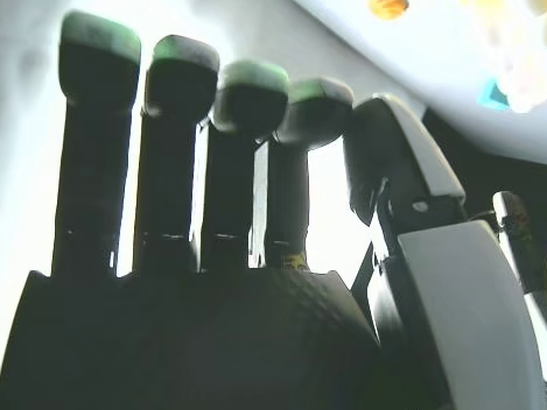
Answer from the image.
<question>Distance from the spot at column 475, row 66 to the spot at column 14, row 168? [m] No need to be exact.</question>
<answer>The distance is about 0.53 meters.</answer>
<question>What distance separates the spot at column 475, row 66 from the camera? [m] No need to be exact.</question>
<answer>0.46 meters or so.</answer>
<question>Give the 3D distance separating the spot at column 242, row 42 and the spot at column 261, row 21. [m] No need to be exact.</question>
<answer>roughly 0.04 meters</answer>
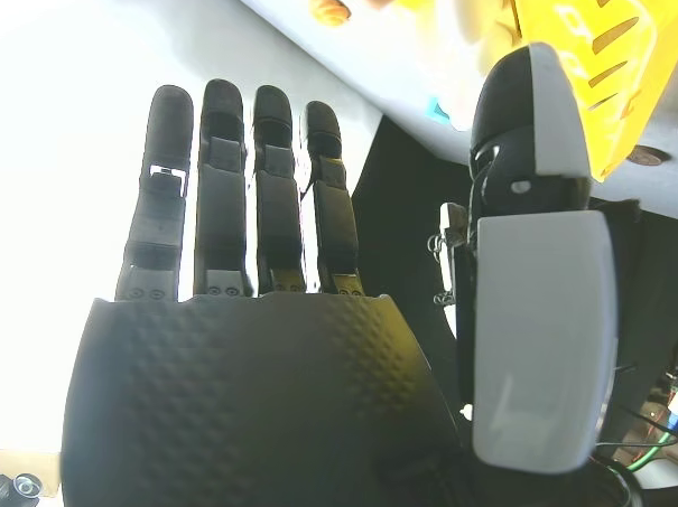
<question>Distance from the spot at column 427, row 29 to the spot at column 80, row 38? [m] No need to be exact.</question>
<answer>The distance is about 0.31 meters.</answer>
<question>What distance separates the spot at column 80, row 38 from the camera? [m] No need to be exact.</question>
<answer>0.33 meters or so.</answer>
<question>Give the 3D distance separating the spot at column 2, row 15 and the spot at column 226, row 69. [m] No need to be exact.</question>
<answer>roughly 0.21 meters</answer>
